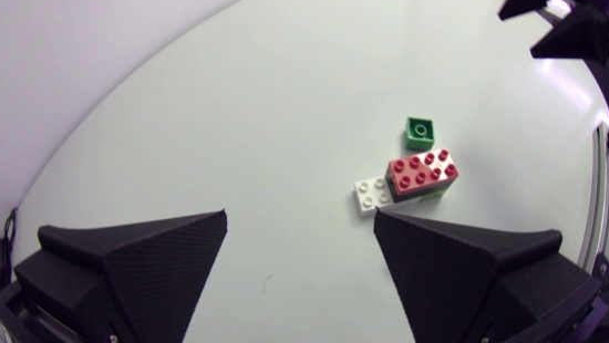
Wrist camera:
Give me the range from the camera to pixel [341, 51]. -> 368mm
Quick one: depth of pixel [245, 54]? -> 400mm
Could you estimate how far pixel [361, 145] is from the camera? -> 284mm
